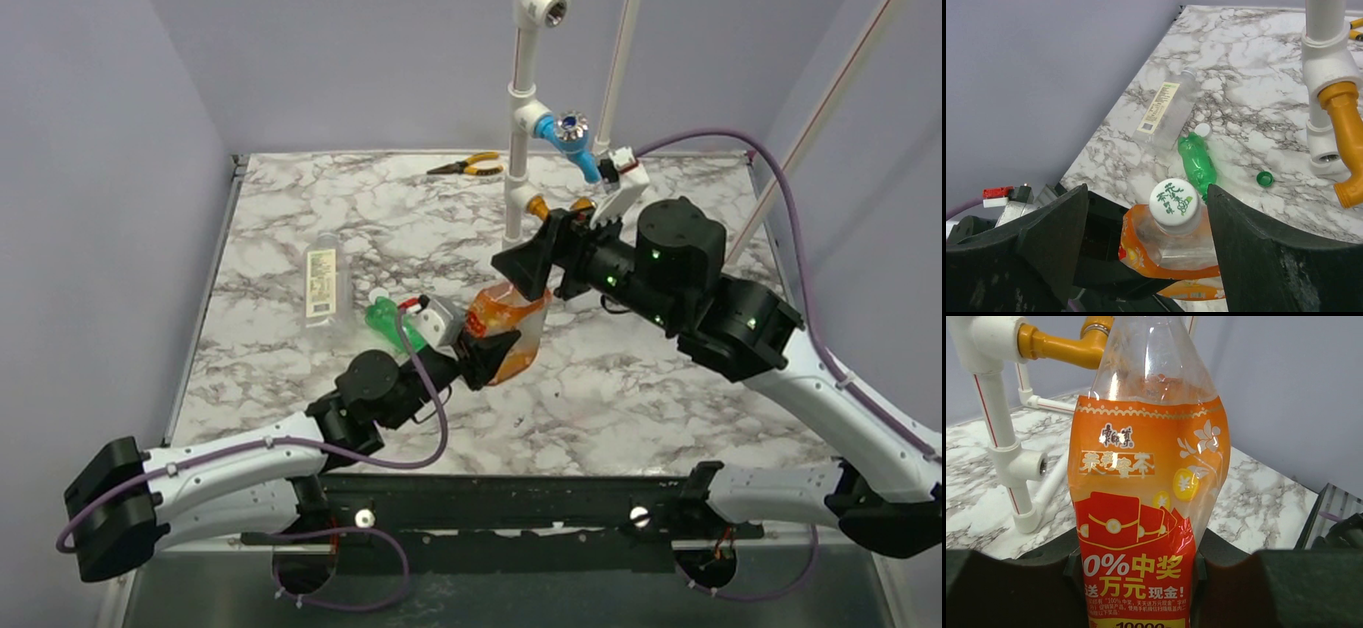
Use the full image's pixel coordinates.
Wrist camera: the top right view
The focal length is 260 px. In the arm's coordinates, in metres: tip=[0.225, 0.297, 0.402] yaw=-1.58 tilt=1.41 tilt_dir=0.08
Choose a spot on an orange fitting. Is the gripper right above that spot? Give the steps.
Orange fitting: pixel (1345, 130)
Going straight down, the gripper lands at: (1151, 194)
Offset right in the picture ≈ 0.125 m
Offset up in the picture ≈ 0.056 m
Picture right, in the arm's axes = (cos(yaw), sin(yaw)) = (cos(-1.58), sin(-1.58)) = (-0.009, -1.000)
Picture up, in the arm's axes = (-sin(yaw), cos(yaw)) = (1.000, -0.009)
Move = offset right × picture right + offset up × picture up = 0.125 × (-0.009, -1.000) + 0.056 × (1.000, -0.009) = (0.055, -0.126) m
New position = tip + move = (0.225, 0.297) + (0.055, -0.126) = (0.280, 0.171) m
Distance to move = √(0.055² + (-0.126)²) = 0.137 m
Lined up (within 0.02 m)? 0.137 ≥ 0.02, so no
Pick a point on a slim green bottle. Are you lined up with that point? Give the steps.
Slim green bottle: pixel (1197, 162)
Going straight down, the gripper lands at: (1151, 194)
Offset right in the picture ≈ -0.067 m (measured in the arm's xy plane; from this camera angle, the point appears right of the landing spot)
Offset up in the picture ≈ 0.191 m
Picture right, in the arm's axes = (cos(yaw), sin(yaw)) = (cos(-1.58), sin(-1.58)) = (-0.009, -1.000)
Picture up, in the arm's axes = (-sin(yaw), cos(yaw)) = (1.000, -0.009)
Move = offset right × picture right + offset up × picture up = -0.067 × (-0.009, -1.000) + 0.191 × (1.000, -0.009) = (0.192, 0.065) m
New position = tip + move = (0.225, 0.297) + (0.192, 0.065) = (0.417, 0.362) m
Distance to move = √(0.192² + 0.065²) = 0.203 m
Lined up (within 0.02 m)? 0.203 ≥ 0.02, so no
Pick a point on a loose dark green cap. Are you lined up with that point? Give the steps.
Loose dark green cap: pixel (1265, 178)
Going straight down, the gripper lands at: (1151, 194)
Offset right in the picture ≈ 0.051 m
Offset up in the picture ≈ 0.148 m
Picture right, in the arm's axes = (cos(yaw), sin(yaw)) = (cos(-1.58), sin(-1.58)) = (-0.009, -1.000)
Picture up, in the arm's axes = (-sin(yaw), cos(yaw)) = (1.000, -0.009)
Move = offset right × picture right + offset up × picture up = 0.051 × (-0.009, -1.000) + 0.148 × (1.000, -0.009) = (0.148, -0.052) m
New position = tip + move = (0.225, 0.297) + (0.148, -0.052) = (0.373, 0.245) m
Distance to move = √(0.148² + (-0.052)²) = 0.157 m
Lined up (within 0.02 m)? 0.157 ≥ 0.02, so no
